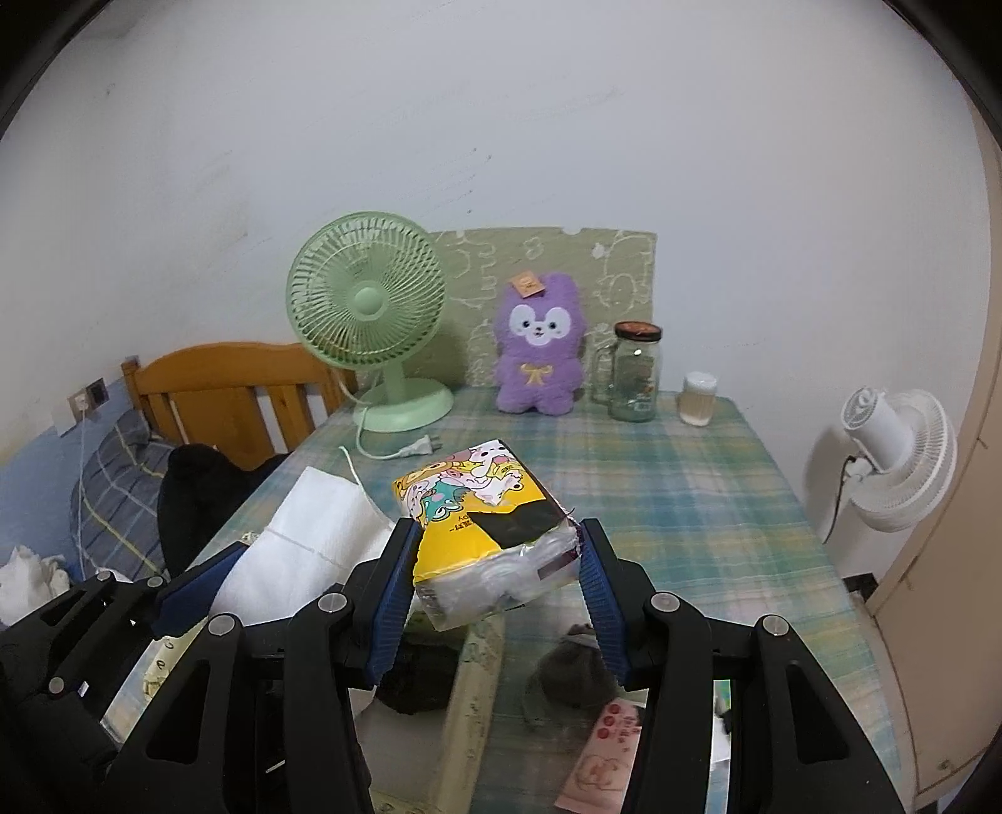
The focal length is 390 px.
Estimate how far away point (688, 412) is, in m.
0.544
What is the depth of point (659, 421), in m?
0.560
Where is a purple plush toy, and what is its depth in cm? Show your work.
Pixel: (540, 329)
Endpoints: (499, 343), (580, 343)
Size in pixels = 580 - 499 = 81 px
Actual size ≈ 12.3 cm
Depth = focal length * actual size / size in pixels = 390 * 12.3 / 81 = 59.2 cm
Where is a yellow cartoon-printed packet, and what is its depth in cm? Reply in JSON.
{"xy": [499, 541], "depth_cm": 10.0}
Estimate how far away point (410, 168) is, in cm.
52.3
